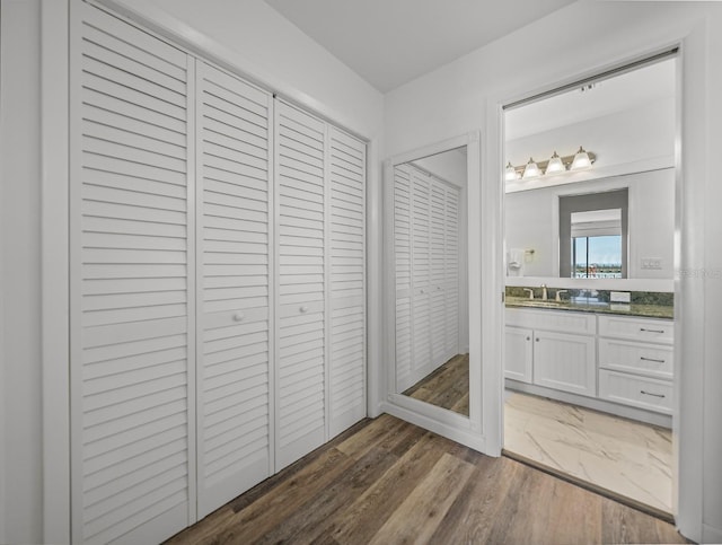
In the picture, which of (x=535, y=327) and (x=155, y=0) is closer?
(x=155, y=0)

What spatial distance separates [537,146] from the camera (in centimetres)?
310

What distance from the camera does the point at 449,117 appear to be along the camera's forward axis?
207 cm

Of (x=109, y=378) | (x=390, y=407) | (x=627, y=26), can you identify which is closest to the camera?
(x=109, y=378)

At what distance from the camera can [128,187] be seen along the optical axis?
3.82ft

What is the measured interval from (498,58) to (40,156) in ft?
7.52

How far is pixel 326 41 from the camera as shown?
1905mm

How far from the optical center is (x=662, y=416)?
2186mm

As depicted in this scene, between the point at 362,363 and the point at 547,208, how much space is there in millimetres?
2456

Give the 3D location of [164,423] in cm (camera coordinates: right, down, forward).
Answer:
(-83, 64, 127)

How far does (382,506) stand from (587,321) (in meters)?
2.15

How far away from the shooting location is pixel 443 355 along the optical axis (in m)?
2.23

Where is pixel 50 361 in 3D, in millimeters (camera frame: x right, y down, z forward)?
(-1017, 292, 988)

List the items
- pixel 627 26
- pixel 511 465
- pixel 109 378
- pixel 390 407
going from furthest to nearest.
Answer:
pixel 390 407 → pixel 511 465 → pixel 627 26 → pixel 109 378

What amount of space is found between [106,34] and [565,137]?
3480 millimetres

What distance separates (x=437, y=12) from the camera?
1.69 m

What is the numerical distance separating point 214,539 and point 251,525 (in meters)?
0.15

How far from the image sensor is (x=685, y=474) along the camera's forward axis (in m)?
1.31

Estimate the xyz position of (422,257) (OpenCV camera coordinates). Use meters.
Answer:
(0.47, -0.11, 2.29)

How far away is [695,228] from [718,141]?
0.36 metres

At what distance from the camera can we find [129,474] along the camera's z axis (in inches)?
46.3

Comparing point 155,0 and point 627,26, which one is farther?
point 627,26

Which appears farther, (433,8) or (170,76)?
(433,8)
